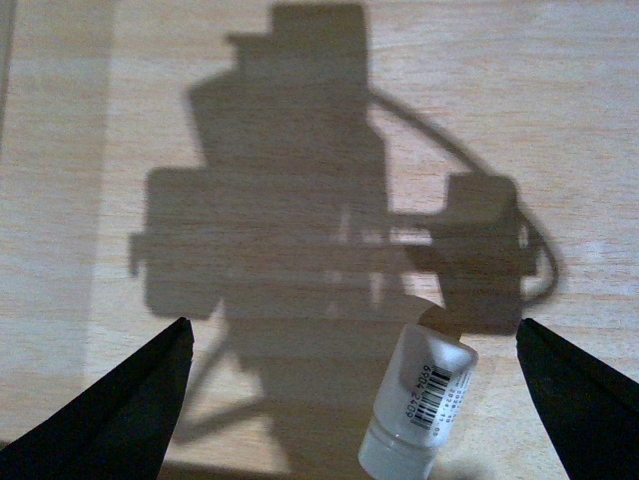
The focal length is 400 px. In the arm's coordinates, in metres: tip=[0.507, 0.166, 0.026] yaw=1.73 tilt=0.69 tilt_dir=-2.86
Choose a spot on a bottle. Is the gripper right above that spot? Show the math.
Bottle: pixel (419, 401)
Spot straight below the gripper: (353, 324)
Error right in the picture ≈ 0.020 m
Error up in the picture ≈ -0.020 m
Picture right, in the arm's axes = (cos(yaw), sin(yaw)) = (cos(1.73), sin(1.73)) = (-0.159, 0.987)
Picture up, in the arm's axes = (-sin(yaw), cos(yaw)) = (-0.987, -0.159)
Move = error right * picture right + error up * picture up = 0.020 * (-0.159, 0.987) + (-0.020) * (-0.987, -0.159) = (0.017, 0.023) m
New position = tip + move = (0.507, 0.166) + (0.017, 0.023) = (0.524, 0.189) m
Length of the move = sqrt(0.017^2 + 0.023^2) = 0.029 m
Lined up (within 0.02 m)? 0.029 >= 0.02, so no
